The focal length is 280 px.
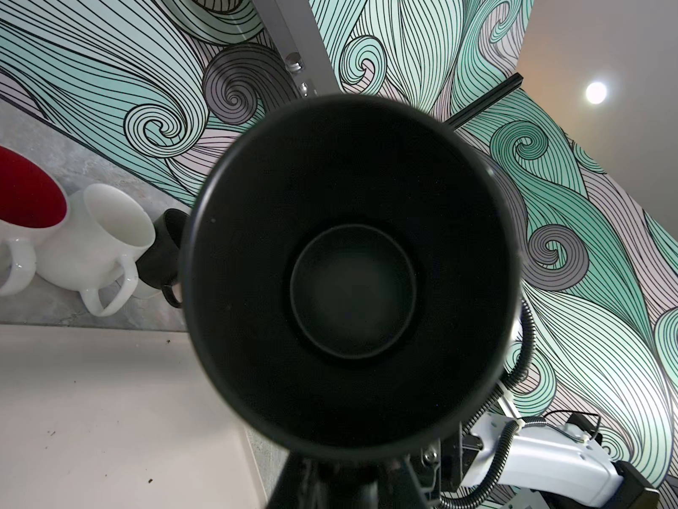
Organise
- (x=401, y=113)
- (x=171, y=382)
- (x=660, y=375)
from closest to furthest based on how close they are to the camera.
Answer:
(x=401, y=113), (x=171, y=382), (x=660, y=375)

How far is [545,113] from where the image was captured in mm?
839

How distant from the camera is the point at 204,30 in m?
0.466

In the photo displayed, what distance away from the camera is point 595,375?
63.6 cm

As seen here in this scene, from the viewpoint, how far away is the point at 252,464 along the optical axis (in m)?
0.410

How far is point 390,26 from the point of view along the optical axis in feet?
1.940

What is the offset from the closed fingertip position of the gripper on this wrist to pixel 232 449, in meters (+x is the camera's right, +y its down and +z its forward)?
(-0.151, 0.205, 0.308)

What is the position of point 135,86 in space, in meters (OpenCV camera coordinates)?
(-0.331, -0.256, 0.481)

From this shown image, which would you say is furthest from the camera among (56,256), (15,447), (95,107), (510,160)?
(510,160)

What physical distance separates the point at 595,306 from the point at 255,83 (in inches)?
35.37

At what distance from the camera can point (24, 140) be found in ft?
1.248

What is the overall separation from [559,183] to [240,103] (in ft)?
2.730

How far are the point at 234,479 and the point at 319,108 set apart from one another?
460mm

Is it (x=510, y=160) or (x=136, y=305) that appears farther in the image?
(x=510, y=160)

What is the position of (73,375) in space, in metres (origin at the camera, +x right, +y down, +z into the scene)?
(-0.260, 0.111, 0.282)

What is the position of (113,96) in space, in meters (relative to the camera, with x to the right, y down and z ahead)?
(-0.364, -0.238, 0.477)

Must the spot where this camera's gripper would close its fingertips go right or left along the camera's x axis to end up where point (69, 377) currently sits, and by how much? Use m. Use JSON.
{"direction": "left", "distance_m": 0.262}

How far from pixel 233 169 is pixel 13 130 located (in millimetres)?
507

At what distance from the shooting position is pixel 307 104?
0.229ft

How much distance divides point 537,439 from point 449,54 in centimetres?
77.3

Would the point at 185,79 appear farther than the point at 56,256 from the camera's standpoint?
Yes

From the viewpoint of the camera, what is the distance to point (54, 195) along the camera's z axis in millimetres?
290

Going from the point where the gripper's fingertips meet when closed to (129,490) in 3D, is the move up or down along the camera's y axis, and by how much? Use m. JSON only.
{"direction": "down", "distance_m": 0.157}

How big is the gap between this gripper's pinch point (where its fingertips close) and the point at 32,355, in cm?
33.0

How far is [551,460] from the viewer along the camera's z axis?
1.026ft

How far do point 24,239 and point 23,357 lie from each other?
100 millimetres

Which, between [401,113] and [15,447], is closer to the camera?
[401,113]
